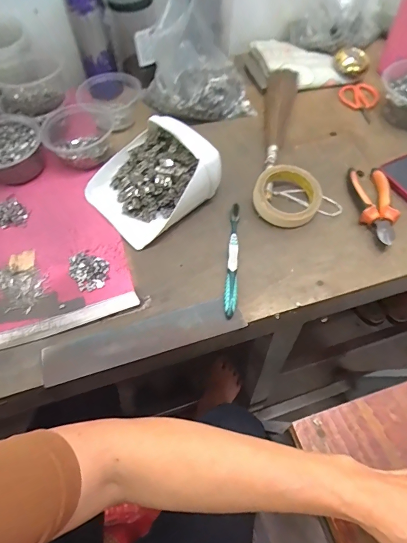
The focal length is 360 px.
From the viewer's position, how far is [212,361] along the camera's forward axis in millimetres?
976

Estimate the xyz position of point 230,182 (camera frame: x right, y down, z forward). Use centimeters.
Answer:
(4.5, -14.9, 59.6)

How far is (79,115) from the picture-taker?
2.187ft

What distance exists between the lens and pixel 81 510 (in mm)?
273

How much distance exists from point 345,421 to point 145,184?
40.9cm

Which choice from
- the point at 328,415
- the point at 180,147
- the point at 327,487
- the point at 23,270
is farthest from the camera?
the point at 180,147

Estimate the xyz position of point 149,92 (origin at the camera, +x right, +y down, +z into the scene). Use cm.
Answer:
(-10.0, -33.2, 66.4)

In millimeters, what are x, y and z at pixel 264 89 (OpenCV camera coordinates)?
(119, -355, 696)

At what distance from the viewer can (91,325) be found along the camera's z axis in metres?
0.452

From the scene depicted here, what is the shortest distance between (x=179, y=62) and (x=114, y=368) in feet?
1.688

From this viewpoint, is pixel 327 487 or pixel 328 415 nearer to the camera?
pixel 327 487

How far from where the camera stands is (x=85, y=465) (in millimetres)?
269

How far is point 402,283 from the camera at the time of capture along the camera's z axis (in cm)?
49.9

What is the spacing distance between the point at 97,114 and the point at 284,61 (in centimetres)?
38.8

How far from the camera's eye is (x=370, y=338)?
1000mm

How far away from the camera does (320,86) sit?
691 mm

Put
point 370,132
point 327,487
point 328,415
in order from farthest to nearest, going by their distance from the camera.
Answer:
point 370,132, point 328,415, point 327,487

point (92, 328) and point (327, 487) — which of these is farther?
point (92, 328)

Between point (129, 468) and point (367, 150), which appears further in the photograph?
point (367, 150)

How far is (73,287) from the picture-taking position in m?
0.471

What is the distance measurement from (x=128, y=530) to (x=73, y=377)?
36.4 cm

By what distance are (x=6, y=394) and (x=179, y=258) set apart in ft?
0.879

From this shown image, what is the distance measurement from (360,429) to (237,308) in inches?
7.79
